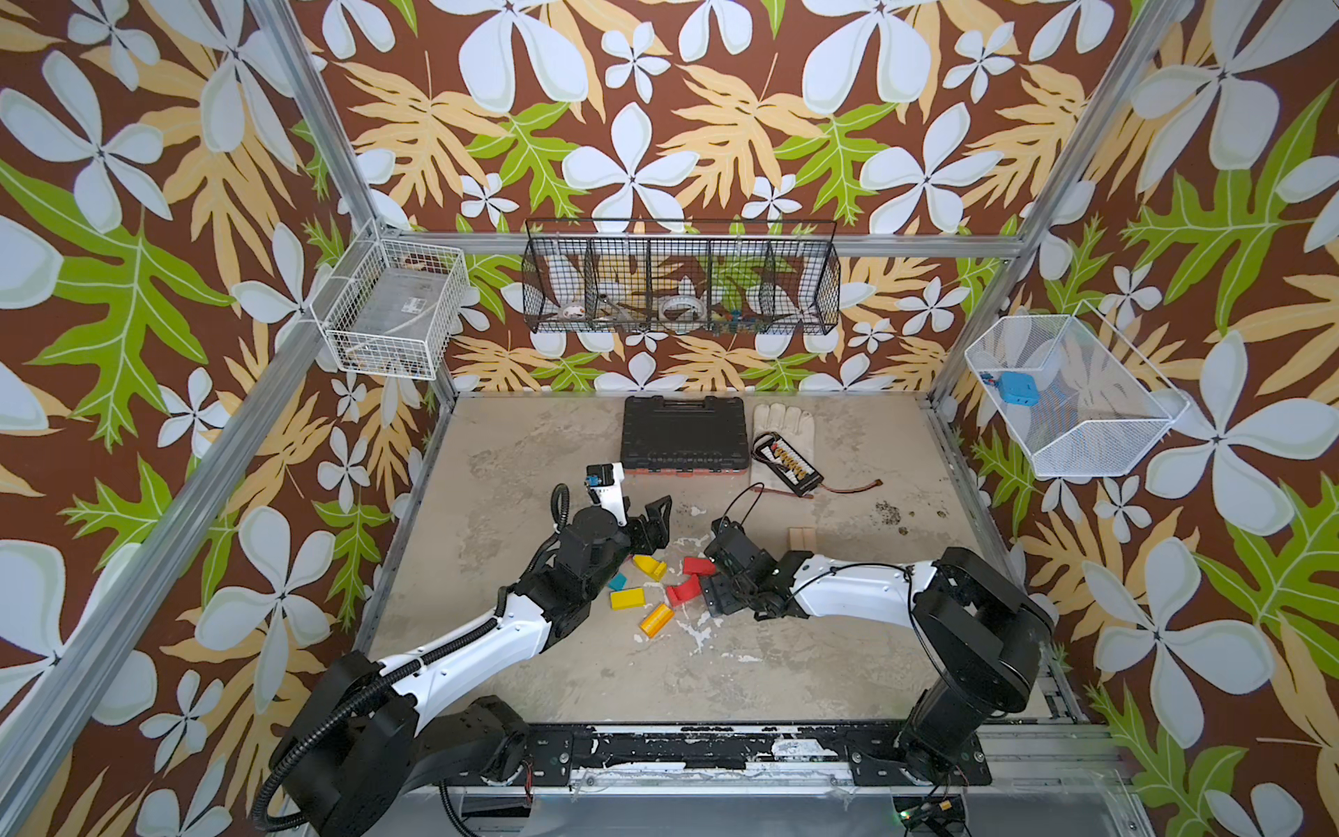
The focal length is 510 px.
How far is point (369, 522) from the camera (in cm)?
94.9
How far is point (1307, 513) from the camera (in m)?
0.527
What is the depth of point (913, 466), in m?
1.109
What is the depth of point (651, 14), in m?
0.696
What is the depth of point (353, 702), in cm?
40.9
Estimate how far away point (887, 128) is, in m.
0.808
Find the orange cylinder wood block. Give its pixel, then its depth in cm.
(655, 623), 87.5 cm
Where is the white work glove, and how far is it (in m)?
(796, 427), 1.149 m
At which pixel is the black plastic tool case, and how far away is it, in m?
(708, 434), 1.097 m
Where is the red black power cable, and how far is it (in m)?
(878, 481), 1.071 m
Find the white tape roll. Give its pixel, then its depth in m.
(671, 306), 1.003 m
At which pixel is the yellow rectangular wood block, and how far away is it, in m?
(634, 598), 0.908 m
